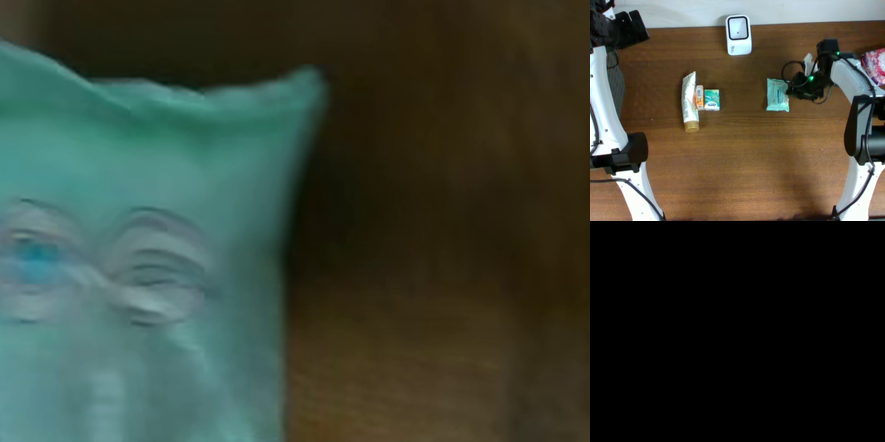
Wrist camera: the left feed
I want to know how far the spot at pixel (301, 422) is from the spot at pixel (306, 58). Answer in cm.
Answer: 6.4 cm
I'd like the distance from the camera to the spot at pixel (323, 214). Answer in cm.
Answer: 11.8 cm
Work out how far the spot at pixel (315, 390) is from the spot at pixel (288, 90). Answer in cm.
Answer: 5.2 cm
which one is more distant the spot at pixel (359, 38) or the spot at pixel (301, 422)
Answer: the spot at pixel (301, 422)
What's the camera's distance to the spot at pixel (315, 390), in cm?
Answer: 12.9 cm
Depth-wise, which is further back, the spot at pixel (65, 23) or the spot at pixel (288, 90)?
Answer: the spot at pixel (65, 23)
